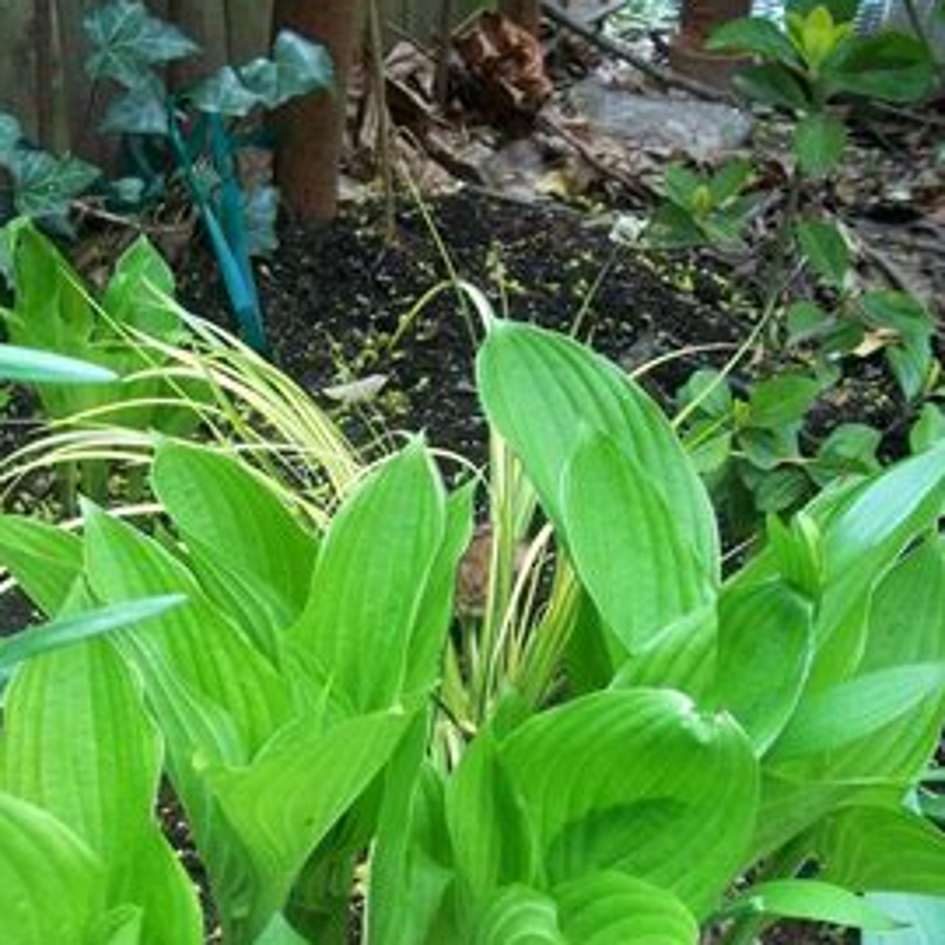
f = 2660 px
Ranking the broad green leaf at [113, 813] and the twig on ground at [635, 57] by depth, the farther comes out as the twig on ground.
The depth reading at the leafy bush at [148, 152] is 2.22 metres.
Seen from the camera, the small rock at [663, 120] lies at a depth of 2.63 metres.
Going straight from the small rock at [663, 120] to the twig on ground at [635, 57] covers 0.07 metres.
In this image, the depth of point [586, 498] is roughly 1.46 metres.
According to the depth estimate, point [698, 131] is 2.61 metres from the camera.
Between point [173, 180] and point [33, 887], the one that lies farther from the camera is point [173, 180].
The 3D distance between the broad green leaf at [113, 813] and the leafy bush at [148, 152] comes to 0.96 metres.
